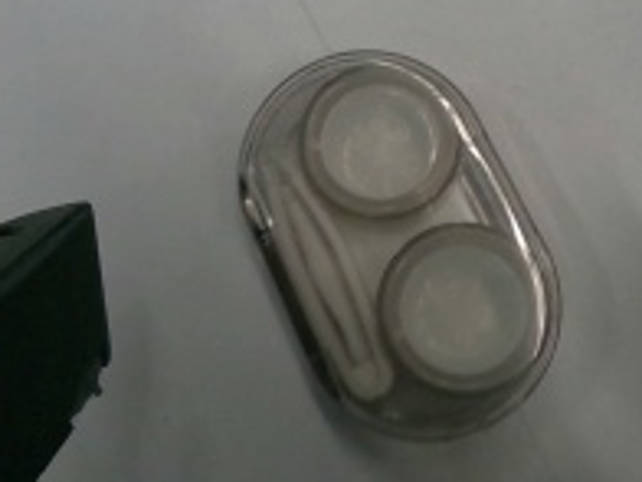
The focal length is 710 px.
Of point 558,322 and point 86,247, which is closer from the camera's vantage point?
point 86,247

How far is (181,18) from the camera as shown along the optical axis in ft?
0.465

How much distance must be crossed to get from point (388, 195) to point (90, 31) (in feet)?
0.243

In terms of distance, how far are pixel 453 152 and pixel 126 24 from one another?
0.243 ft

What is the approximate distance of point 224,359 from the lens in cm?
13.1

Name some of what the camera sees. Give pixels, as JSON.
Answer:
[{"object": "small clear oval case", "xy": [397, 244]}]

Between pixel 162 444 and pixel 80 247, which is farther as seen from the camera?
pixel 162 444

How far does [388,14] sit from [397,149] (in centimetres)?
3.6

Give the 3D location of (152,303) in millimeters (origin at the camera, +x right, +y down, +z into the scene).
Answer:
(-31, 11, 135)

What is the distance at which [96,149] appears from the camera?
0.141m

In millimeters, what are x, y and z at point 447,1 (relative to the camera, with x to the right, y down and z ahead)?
(24, -46, 133)

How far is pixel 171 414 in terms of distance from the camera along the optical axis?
0.132 metres

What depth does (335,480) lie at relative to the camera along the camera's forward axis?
125 mm

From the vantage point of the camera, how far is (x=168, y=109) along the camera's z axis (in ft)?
0.458

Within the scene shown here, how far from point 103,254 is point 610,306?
9.3 cm

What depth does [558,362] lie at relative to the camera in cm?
12.1

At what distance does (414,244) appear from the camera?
11.0 centimetres

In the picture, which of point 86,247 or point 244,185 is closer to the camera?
point 86,247
